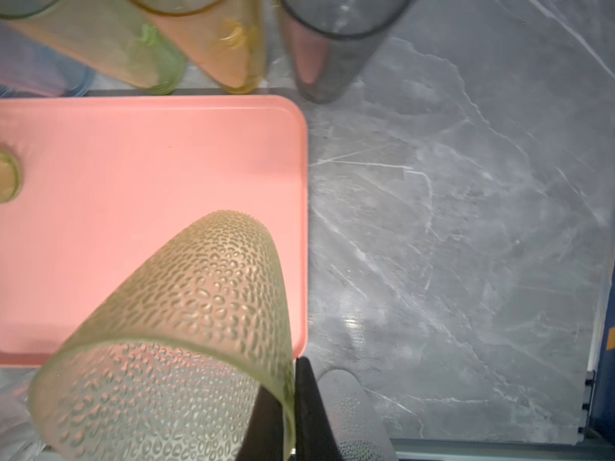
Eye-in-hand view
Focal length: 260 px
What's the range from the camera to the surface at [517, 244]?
~29.4 cm.
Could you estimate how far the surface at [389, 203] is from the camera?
~28.3 cm.
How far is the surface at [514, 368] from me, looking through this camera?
~31.2 cm.
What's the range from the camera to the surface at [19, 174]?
~25.7 cm.
